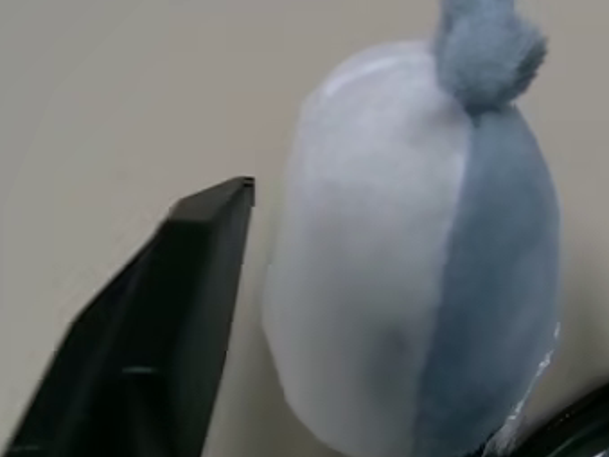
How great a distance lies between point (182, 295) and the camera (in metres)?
0.092

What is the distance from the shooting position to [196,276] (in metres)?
0.095

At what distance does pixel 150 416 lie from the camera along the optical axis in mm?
84

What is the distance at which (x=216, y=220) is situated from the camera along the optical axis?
107 mm

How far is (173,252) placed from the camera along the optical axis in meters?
0.099

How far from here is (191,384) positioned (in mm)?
92

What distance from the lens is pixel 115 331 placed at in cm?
8.7

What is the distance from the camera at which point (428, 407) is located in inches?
5.25

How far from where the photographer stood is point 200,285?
95 millimetres
